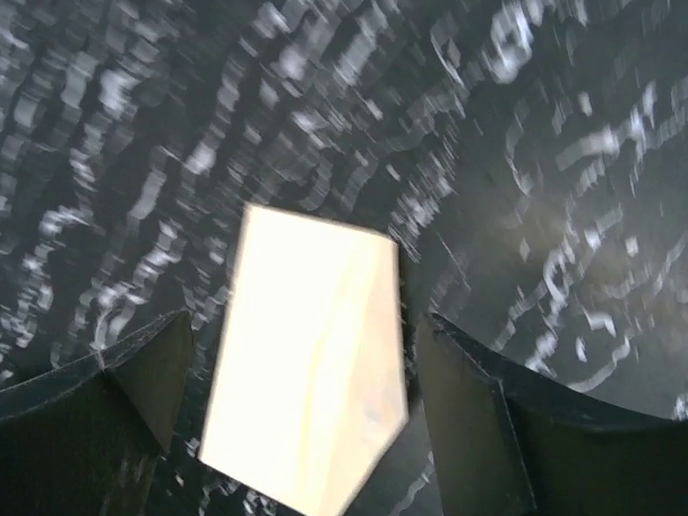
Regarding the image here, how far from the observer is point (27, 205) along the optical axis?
0.502m

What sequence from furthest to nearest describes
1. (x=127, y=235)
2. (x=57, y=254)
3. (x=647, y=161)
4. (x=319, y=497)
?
(x=57, y=254), (x=127, y=235), (x=319, y=497), (x=647, y=161)

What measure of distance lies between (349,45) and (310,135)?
7.1cm

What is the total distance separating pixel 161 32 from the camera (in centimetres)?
43.8

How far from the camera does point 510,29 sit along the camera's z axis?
32.5cm

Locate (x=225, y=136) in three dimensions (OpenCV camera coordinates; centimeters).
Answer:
(-9.9, -10.2, 40.8)

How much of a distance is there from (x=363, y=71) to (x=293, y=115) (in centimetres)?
6.4

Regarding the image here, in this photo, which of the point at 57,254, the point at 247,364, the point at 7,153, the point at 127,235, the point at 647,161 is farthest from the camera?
the point at 7,153

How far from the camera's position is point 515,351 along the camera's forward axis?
319 mm

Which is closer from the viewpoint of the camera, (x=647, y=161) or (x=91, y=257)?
(x=647, y=161)

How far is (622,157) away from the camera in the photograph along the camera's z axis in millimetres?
299

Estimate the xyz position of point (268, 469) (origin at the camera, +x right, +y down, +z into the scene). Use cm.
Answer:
(-6.0, 16.7, 38.4)

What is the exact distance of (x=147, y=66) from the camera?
0.443m

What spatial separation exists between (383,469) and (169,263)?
0.808 feet

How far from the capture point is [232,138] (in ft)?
1.330

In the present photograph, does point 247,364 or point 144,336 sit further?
point 247,364

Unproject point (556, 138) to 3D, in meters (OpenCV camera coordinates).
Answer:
(0.133, -0.075, 0.314)

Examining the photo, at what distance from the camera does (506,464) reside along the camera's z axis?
7.8cm

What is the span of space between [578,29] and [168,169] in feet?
1.089

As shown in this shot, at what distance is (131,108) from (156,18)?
0.083m

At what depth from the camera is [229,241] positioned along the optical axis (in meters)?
0.404

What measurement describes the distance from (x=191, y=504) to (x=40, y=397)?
15.38 inches

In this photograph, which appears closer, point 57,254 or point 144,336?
point 144,336
